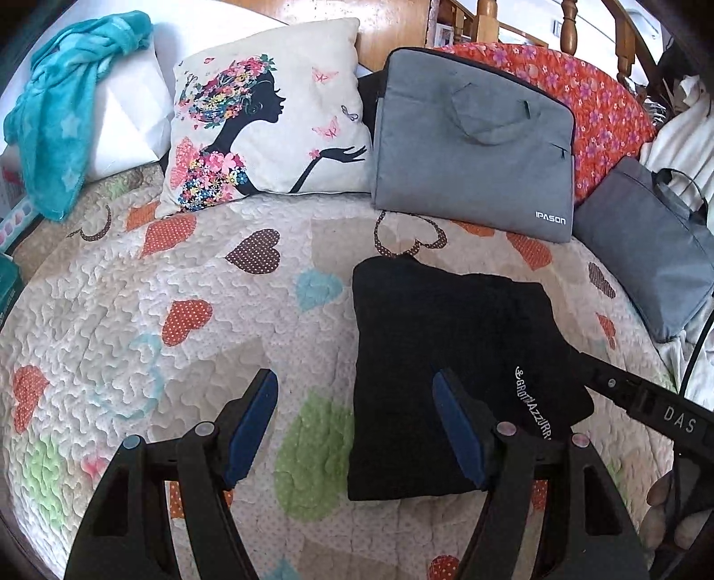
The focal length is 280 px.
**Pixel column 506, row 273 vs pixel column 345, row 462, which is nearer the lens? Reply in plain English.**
Should be pixel column 345, row 462.

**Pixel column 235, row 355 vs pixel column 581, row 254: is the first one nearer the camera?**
Yep

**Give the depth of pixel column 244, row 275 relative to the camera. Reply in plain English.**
29.5 cm, roughly.

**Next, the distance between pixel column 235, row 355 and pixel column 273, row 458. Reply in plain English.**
~10.1 cm

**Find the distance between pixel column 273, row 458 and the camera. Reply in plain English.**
Pixel column 273, row 458 sits about 16.6 cm away.

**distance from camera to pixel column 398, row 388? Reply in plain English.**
Estimated at 16.3 cm.

